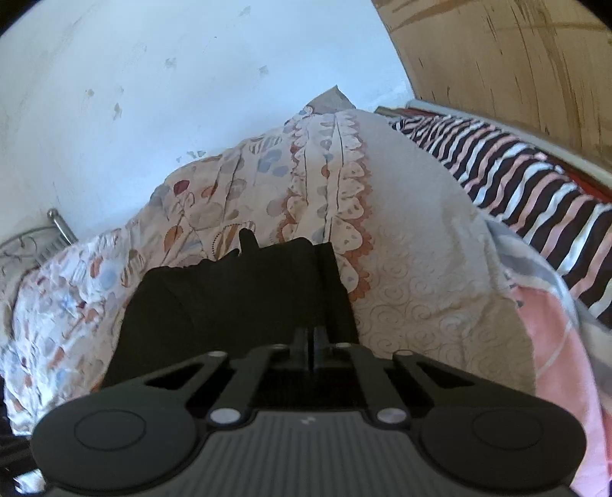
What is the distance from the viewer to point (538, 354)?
138 millimetres

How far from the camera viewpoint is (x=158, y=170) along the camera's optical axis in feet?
4.422

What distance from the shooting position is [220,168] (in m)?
0.593

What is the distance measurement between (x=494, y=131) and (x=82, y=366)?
0.839m

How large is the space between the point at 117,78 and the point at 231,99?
0.706 metres

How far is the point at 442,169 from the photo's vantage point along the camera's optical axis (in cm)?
35.1

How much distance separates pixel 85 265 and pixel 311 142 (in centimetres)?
69.4

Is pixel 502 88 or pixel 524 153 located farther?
pixel 502 88

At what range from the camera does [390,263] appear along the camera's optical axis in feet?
0.812

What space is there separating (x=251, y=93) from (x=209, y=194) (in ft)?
2.973

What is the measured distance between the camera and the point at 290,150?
52.2 centimetres

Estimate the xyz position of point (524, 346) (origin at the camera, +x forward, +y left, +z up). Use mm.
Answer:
(127, -128, -49)

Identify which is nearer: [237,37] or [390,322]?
[390,322]

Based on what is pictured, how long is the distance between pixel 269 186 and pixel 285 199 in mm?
79

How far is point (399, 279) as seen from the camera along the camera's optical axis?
230 mm

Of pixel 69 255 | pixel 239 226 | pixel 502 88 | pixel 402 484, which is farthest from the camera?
pixel 69 255

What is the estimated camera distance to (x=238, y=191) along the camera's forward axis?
0.520 metres

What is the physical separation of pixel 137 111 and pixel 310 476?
1660mm

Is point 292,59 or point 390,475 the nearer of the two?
point 390,475

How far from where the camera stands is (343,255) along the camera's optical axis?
27.0cm

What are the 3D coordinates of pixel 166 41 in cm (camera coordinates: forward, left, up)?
(94.2, 70.4, 110.9)

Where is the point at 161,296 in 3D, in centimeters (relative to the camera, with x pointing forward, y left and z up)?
(28.3, 16.3, -3.6)

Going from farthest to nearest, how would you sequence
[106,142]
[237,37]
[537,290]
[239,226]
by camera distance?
[106,142] → [237,37] → [239,226] → [537,290]
